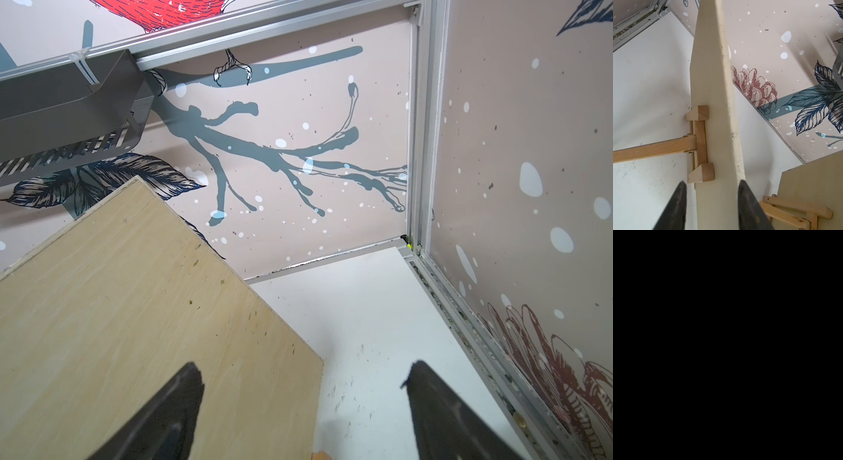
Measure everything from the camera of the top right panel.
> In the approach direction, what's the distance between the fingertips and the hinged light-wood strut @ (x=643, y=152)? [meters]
The axial distance from the jaws to the hinged light-wood strut @ (x=643, y=152) is 0.127 m.
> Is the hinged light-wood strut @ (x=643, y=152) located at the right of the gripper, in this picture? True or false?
false
